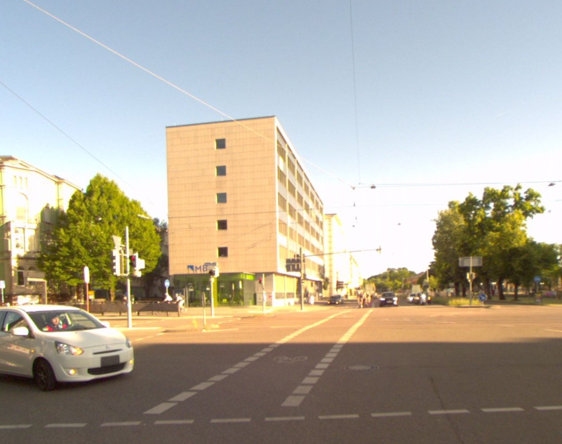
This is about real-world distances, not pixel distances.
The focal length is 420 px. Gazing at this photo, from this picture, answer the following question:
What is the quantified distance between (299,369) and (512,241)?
5128 cm

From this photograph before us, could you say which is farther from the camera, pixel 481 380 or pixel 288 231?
pixel 288 231

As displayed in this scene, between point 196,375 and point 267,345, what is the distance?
4218 mm

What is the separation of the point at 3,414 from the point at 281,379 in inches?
180

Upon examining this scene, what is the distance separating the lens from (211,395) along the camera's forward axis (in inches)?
266

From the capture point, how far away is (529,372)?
24.2 ft

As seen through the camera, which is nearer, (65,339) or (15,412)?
(15,412)

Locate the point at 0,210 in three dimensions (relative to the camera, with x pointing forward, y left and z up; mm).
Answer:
(48034, 30187, 831)

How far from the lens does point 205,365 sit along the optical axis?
959 cm

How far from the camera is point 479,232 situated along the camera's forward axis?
200ft

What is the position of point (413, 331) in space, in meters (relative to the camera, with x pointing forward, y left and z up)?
(14.77, -4.92, -4.03)

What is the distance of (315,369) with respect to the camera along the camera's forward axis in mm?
8626

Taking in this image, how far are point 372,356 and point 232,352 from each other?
12.9 feet

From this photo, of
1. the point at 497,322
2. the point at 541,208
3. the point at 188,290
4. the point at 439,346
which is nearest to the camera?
the point at 439,346

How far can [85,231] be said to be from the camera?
44470 millimetres

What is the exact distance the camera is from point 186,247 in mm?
53304

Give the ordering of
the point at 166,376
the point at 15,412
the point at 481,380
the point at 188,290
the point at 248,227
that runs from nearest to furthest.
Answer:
the point at 15,412
the point at 481,380
the point at 166,376
the point at 188,290
the point at 248,227

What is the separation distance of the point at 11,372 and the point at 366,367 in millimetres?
6859

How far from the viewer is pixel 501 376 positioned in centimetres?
733

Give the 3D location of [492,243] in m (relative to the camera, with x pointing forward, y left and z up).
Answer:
(53.97, -27.83, -2.83)

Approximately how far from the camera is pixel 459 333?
45.4 ft

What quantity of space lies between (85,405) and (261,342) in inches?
283

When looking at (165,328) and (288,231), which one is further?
(288,231)
